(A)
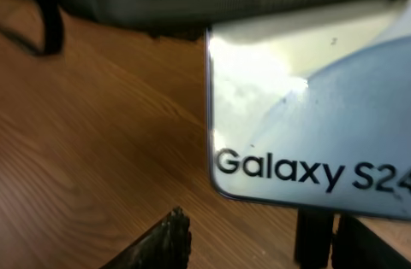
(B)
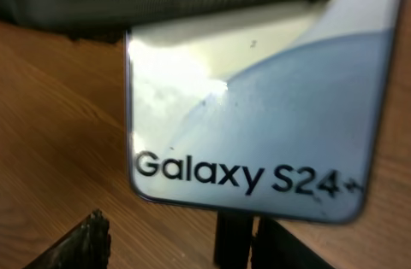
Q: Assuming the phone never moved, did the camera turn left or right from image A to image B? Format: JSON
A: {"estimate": "right"}
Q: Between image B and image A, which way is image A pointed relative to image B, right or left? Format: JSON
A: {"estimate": "left"}
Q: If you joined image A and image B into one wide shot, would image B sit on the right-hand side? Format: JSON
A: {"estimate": "yes"}
